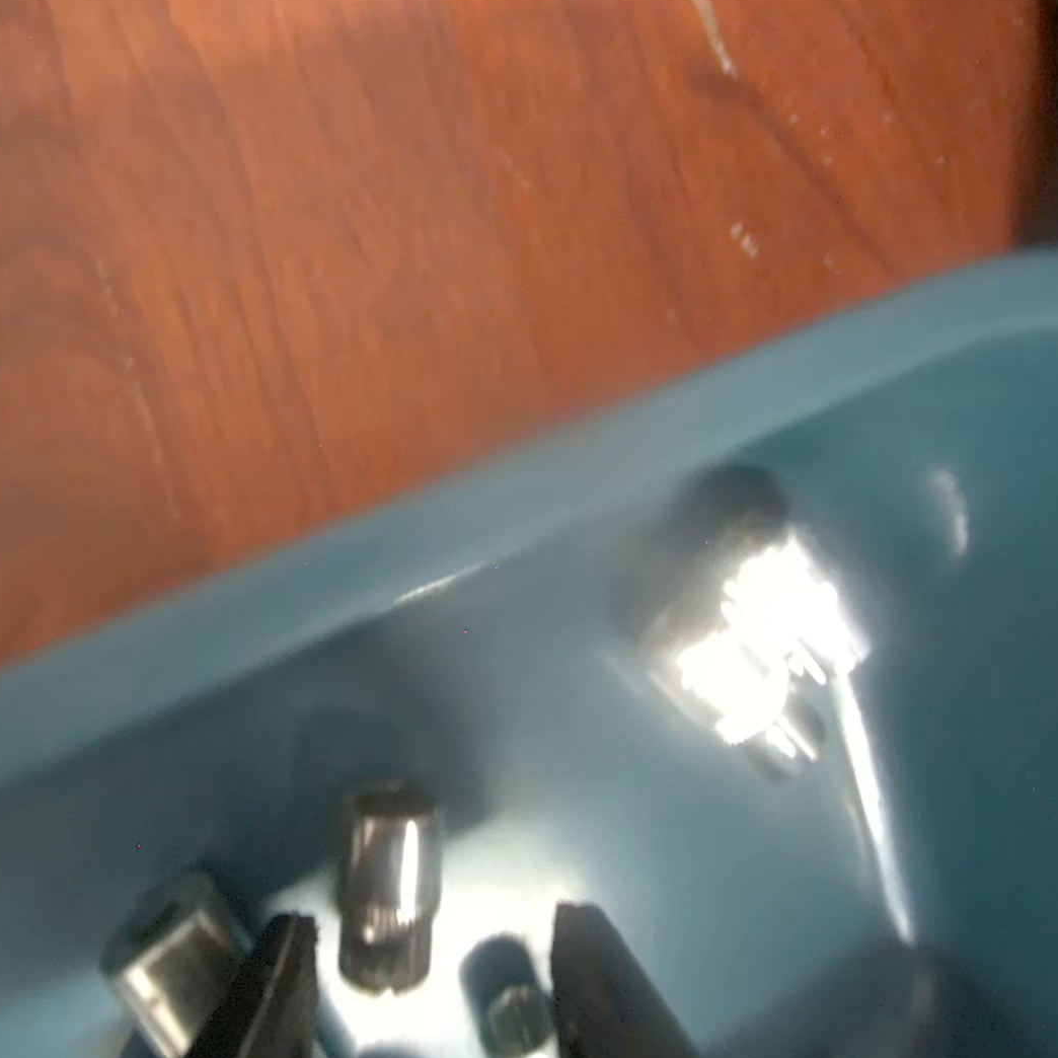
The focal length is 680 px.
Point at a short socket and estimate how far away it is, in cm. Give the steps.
Location: (391, 867)
Edge pixels: (341, 886), (440, 888)
Apparent size = √((440 - 341)² + (888 - 886)²) = 99 px
Real size ≈ 1.5 cm
Depth = focal length × real size / apparent size = 680 × 1.5 / 99 = 10.3 cm
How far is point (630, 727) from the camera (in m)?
0.12
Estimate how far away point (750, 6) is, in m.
0.11
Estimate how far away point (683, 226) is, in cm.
11.5
